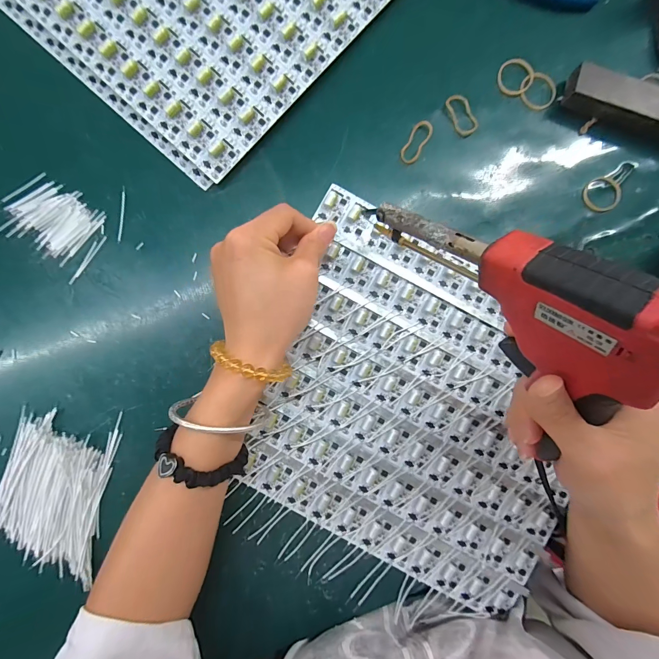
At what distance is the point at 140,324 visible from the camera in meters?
0.27

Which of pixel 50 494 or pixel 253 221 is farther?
pixel 50 494

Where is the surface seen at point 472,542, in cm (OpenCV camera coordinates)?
(11.3, 16.9, 26.3)

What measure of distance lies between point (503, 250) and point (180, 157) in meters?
0.25

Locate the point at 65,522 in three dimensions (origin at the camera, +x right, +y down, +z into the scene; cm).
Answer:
(-20.1, 14.7, 25.4)

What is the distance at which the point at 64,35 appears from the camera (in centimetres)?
26.3

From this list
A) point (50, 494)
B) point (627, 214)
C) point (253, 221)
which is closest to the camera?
point (253, 221)

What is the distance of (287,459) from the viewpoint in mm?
265

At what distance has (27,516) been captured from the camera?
254 millimetres

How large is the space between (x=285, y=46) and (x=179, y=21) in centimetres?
8.6

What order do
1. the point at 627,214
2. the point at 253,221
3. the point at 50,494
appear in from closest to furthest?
the point at 253,221 < the point at 50,494 < the point at 627,214

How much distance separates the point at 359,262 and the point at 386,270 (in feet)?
0.08

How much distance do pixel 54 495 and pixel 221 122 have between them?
31.6cm

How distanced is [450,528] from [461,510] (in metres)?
0.02

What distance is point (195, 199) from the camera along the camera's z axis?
27.0cm

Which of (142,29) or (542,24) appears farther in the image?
(542,24)

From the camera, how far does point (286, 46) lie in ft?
0.87

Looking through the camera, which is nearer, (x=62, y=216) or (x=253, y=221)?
(x=253, y=221)

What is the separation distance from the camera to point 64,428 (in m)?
0.26

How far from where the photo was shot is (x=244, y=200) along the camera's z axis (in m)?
0.28

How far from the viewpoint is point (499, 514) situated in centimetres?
26.4

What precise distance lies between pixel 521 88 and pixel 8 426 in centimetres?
50.1

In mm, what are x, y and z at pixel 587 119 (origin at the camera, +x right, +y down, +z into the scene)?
(219, -178, 283)
